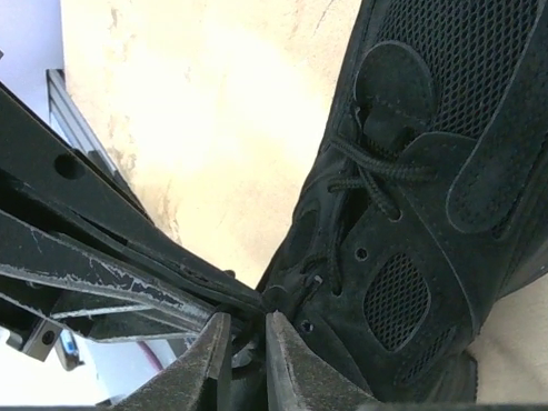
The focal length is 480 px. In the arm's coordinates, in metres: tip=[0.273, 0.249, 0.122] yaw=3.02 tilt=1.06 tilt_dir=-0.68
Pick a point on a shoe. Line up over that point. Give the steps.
Shoe: at (514, 98)
Where the gripper would land: (309, 299)
Gap right in the image: about 0.042 m
Gap up in the image: about 0.066 m
Image right, in the arm's axes = (cos(yaw), sin(yaw)) = (cos(3.02), sin(3.02)) = (-0.993, 0.121)
Image up, in the arm's axes = (-sin(yaw), cos(yaw)) = (-0.121, -0.993)
Move = gap right * image right + gap up * image up = 0.042 * (-0.993, 0.121) + 0.066 * (-0.121, -0.993) = (-0.050, -0.060) m
Goal = tip + move = (0.273, 0.249) + (-0.050, -0.060) = (0.223, 0.189) m
Length of the move = sqrt((-0.050)^2 + (-0.060)^2) = 0.078 m
Lined up to begin with (within 0.02 m)? 0.078 >= 0.02, so no
